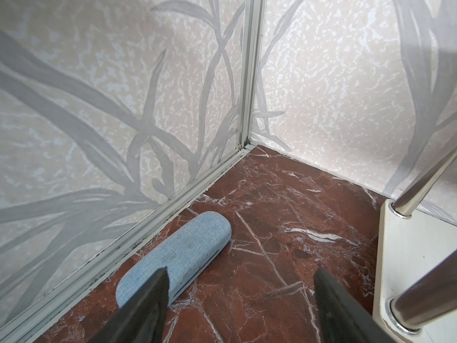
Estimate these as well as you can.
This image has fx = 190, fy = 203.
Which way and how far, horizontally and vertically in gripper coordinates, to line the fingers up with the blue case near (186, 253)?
It's 71 millimeters to the left and 112 millimeters down.

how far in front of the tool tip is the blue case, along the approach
Roughly 117 millimeters.

